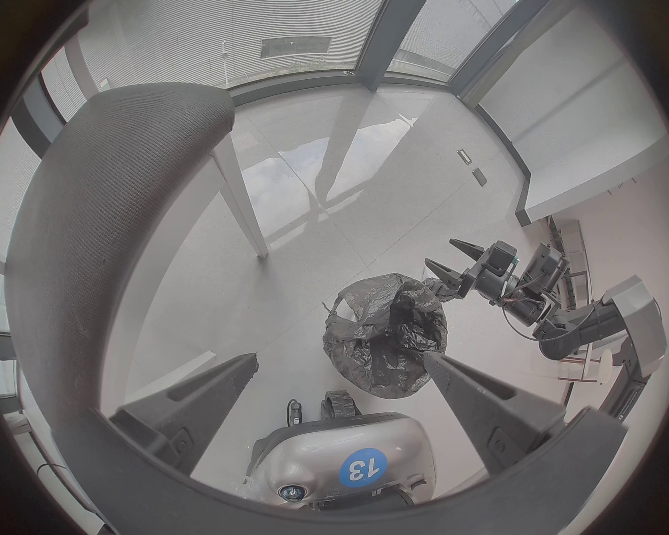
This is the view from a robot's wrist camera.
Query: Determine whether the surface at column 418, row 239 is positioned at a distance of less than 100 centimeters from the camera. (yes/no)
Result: yes
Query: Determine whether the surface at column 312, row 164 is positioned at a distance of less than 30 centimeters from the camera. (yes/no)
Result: no
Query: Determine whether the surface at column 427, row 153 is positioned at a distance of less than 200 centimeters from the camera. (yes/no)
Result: yes
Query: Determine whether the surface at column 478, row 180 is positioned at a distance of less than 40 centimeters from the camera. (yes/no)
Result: no
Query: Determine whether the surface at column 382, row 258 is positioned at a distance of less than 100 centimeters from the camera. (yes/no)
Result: yes
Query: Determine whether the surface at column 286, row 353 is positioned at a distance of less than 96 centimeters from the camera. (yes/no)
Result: yes
